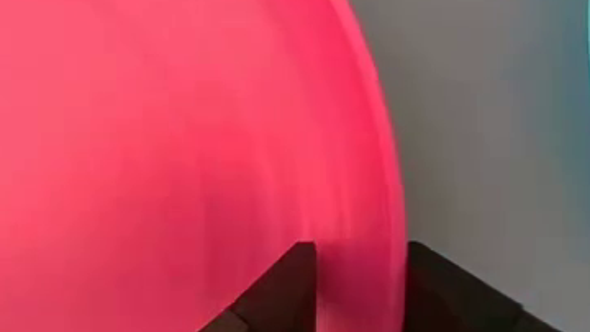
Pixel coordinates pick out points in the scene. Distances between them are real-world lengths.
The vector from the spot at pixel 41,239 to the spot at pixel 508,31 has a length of 110 millimeters.
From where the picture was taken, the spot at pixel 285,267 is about 90 millimeters away.
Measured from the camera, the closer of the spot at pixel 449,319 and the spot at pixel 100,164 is the spot at pixel 449,319.
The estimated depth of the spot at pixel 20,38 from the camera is 115 millimeters.
